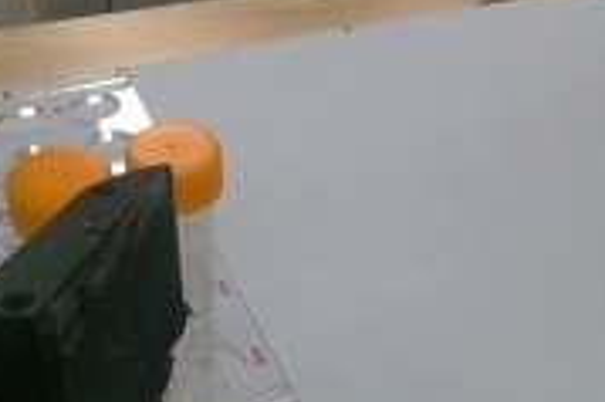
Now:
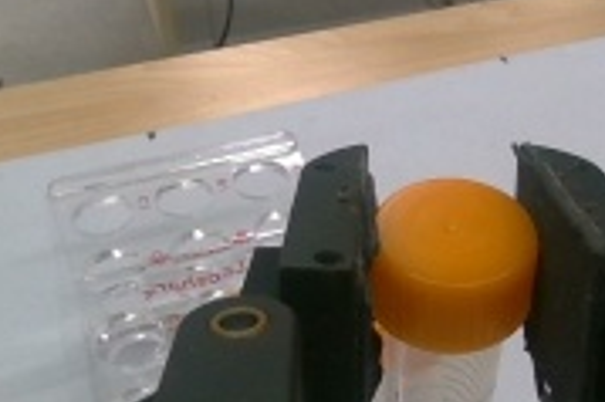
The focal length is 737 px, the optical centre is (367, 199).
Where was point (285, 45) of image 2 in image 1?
[144, 15]
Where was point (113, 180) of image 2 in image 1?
out of view
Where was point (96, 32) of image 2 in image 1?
out of view
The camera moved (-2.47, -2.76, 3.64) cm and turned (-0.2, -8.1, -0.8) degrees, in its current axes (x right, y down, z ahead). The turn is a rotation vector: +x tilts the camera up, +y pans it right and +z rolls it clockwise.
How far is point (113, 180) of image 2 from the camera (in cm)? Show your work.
In image 1: out of view, so can't triangulate
Depth by eye ~ 22.7 cm
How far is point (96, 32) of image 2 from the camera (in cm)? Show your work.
In image 1: out of view, so can't triangulate
Depth by eye ~ 179.1 cm
